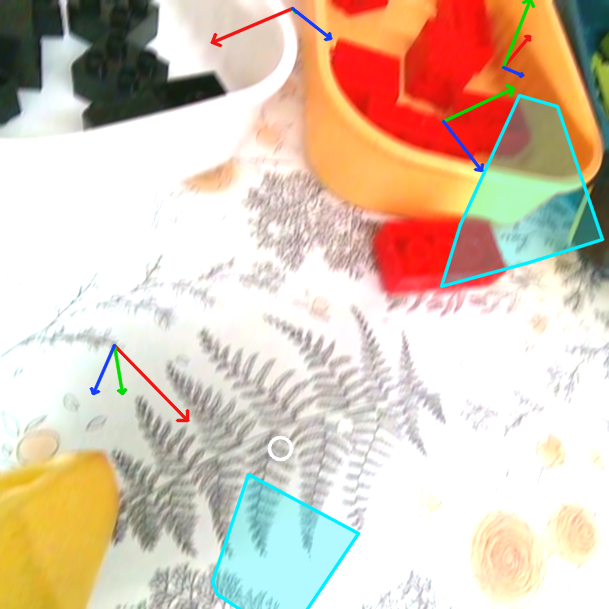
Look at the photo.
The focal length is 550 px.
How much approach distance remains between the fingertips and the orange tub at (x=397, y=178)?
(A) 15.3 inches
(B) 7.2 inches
(B)
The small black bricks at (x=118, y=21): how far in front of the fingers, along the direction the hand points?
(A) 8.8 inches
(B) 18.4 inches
(A)
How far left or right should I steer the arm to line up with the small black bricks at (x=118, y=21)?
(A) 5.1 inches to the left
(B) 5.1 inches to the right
(A)
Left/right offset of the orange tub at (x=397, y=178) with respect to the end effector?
0.3 inches to the right
